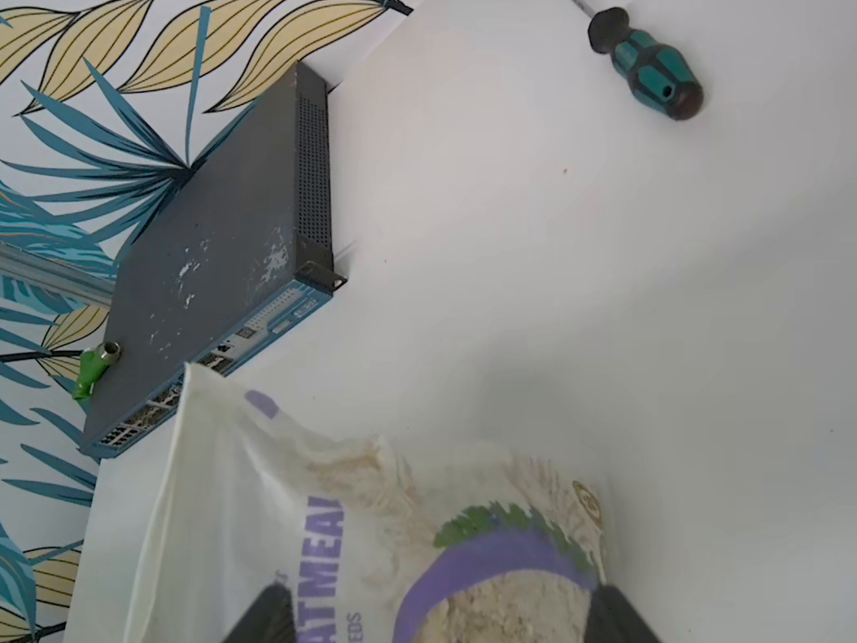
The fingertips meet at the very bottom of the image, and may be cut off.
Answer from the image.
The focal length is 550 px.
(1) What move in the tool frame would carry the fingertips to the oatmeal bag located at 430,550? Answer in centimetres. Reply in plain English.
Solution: In the end effector's own frame, reaching the oatmeal bag located at 430,550 takes a move of 0.3 centimetres to the left, 5.9 centimetres down and 6.3 centimetres forward.
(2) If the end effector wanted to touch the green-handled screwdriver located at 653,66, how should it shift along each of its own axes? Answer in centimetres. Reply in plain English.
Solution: It's 11.6 centimetres to the right, 6.1 centimetres up and 26.2 centimetres forward in the gripper's frame.
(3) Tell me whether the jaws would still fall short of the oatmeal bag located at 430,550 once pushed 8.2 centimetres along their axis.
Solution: No.
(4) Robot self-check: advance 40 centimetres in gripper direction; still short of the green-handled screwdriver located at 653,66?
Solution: No.
